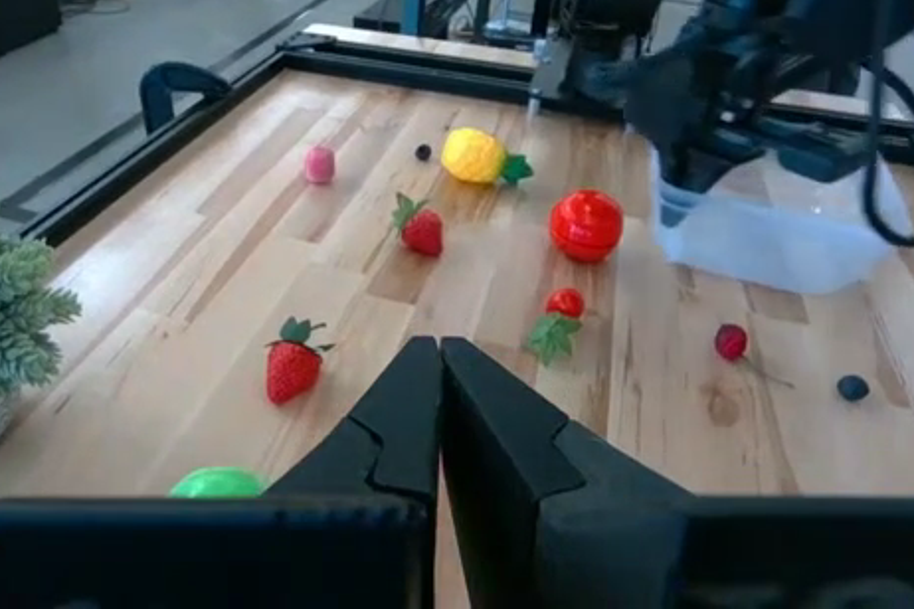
In the photo, the strawberry at (295,360) appears, relative to the red tomato at (586,222), more to the left.
Judged by distance to the camera, the yellow fruit at (475,157) versus the strawberry at (295,360) is farther.
The yellow fruit at (475,157) sits, compared with the strawberry at (295,360), to the right in the photo.
The way the strawberry at (295,360) must go, vertically in the frame, to land at the yellow fruit at (475,157) is up.
Vertical direction of the red tomato at (586,222) from the strawberry at (295,360) in the frame: up
